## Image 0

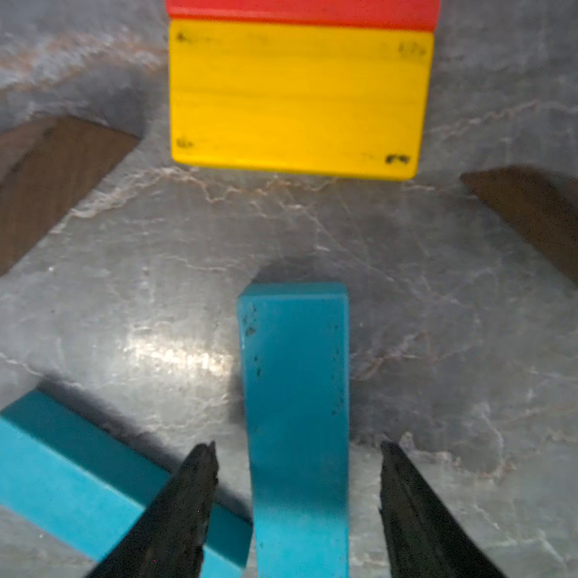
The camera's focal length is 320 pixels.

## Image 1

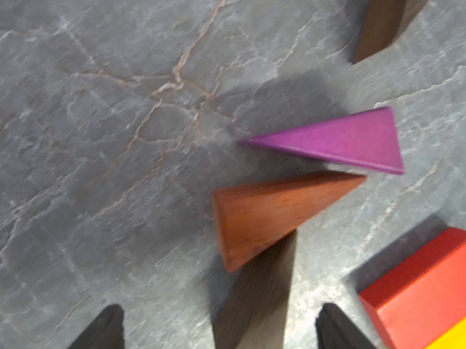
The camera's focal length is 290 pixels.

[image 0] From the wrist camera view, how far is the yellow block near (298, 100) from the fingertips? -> 9.2 cm
